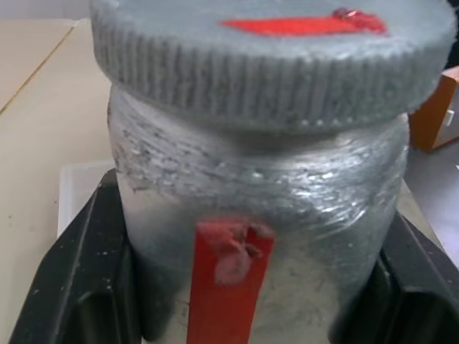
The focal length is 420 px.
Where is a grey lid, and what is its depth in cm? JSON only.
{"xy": [269, 73], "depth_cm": 4.8}
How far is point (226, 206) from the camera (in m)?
0.055
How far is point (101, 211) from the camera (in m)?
0.073
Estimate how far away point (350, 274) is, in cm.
6.1
